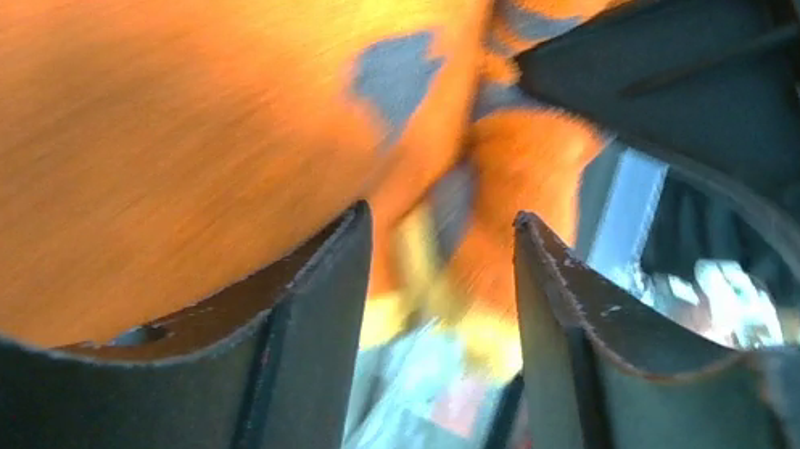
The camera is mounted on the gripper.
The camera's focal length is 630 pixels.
Question: How big is the gap between the gripper tips and the orange towel at x=235, y=15?
A. 13cm B. 7cm C. 42cm D. 23cm
Answer: B

